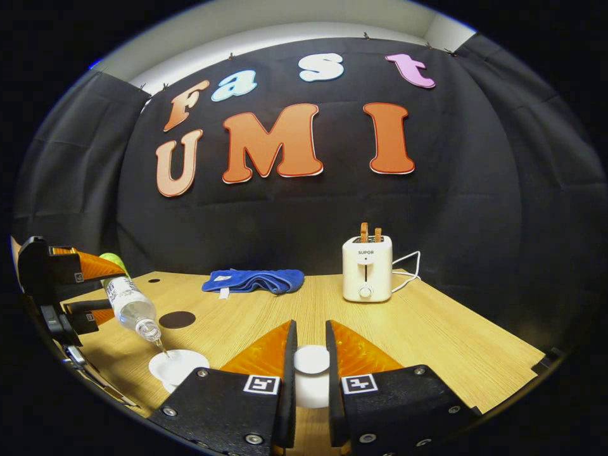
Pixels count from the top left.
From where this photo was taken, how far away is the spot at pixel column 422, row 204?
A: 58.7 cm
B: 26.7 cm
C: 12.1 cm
A
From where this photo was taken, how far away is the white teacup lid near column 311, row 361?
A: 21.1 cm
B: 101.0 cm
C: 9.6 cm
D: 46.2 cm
C
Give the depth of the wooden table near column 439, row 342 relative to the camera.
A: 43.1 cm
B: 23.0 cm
B
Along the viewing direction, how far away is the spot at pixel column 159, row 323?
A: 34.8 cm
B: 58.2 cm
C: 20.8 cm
A
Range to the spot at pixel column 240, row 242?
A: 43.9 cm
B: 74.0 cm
B
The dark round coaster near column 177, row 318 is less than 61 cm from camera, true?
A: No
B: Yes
B
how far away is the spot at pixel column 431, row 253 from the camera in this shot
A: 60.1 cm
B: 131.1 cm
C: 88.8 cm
A
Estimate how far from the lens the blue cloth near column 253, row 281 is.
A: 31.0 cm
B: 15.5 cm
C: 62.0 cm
C
